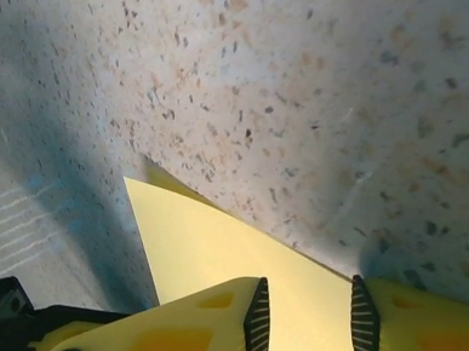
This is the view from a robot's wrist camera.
In this image, the paper near column 200, row 248 sits on the gripper's left.
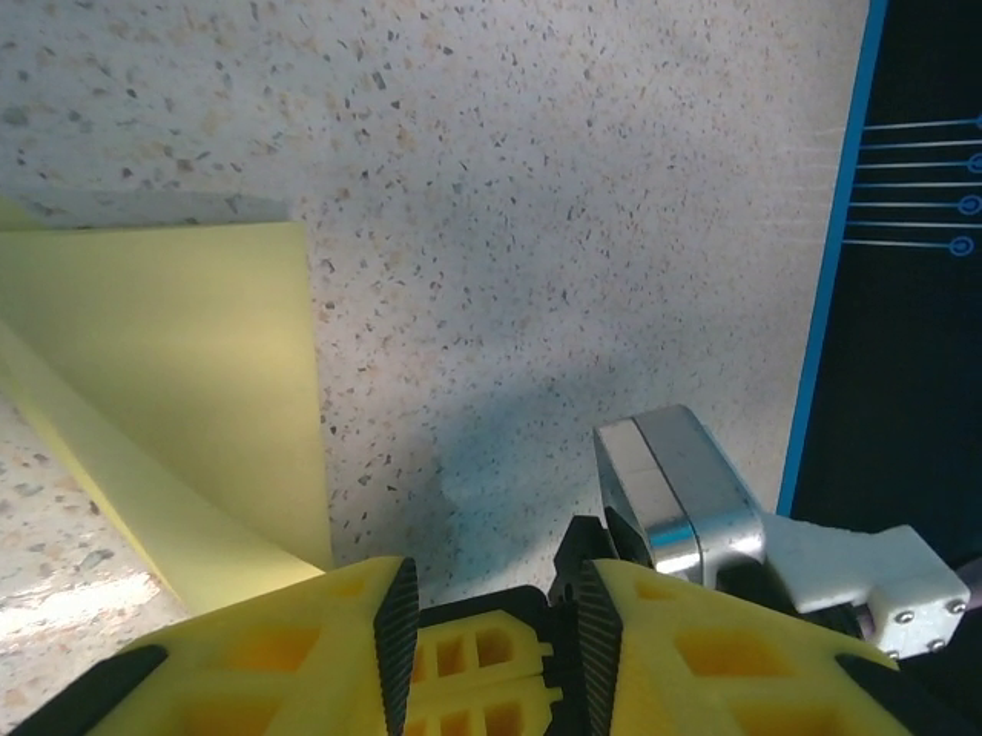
In this image, the paper near column 158, row 345 sits on the gripper's left.
